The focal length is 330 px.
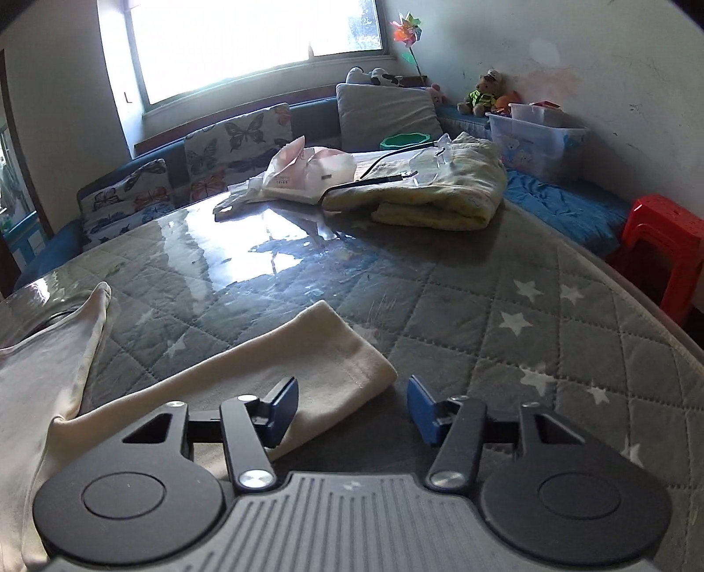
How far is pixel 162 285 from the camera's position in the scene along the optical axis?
308 mm

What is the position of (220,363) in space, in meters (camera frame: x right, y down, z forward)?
(-0.073, 0.033, 0.171)

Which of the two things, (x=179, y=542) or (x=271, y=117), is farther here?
(x=271, y=117)

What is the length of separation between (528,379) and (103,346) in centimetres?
34.6

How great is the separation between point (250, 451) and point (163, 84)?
2888 millimetres

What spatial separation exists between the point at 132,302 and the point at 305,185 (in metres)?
0.243

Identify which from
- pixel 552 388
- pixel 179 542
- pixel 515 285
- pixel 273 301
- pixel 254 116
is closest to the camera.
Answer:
pixel 179 542

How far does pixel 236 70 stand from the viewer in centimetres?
198.4

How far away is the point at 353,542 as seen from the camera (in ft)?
0.128

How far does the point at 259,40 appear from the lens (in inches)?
74.38

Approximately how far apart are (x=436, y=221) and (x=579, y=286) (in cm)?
14.2

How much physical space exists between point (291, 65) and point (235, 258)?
2.545 metres

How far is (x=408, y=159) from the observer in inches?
16.50

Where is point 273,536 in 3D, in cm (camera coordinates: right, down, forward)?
(-1.2, 3.5, 3.9)

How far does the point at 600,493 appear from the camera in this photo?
0.131 ft

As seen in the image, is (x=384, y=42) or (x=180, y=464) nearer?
(x=180, y=464)

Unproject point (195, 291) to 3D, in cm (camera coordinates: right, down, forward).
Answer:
(-14.8, -1.2, 28.6)

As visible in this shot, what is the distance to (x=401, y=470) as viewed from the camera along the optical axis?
13.7 centimetres

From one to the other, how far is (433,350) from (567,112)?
5.106ft

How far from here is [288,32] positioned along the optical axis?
75.44 inches

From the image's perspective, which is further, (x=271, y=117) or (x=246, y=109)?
(x=246, y=109)

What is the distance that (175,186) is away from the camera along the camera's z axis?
1561 millimetres

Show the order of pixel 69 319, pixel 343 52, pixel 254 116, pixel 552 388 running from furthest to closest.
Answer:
pixel 343 52 → pixel 254 116 → pixel 69 319 → pixel 552 388
